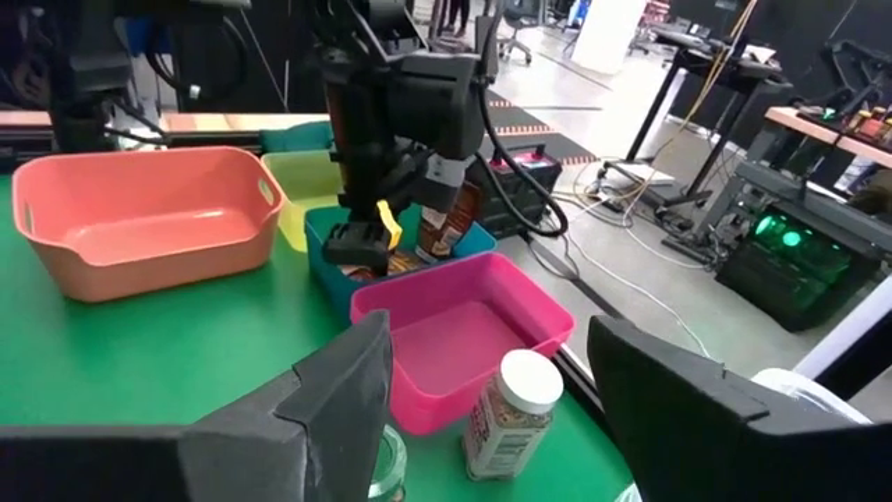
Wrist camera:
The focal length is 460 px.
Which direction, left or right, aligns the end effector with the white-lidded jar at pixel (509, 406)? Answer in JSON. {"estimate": "right"}
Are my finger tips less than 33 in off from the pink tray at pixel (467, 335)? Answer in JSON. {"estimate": true}
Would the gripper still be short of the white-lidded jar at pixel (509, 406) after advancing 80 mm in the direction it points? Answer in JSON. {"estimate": true}
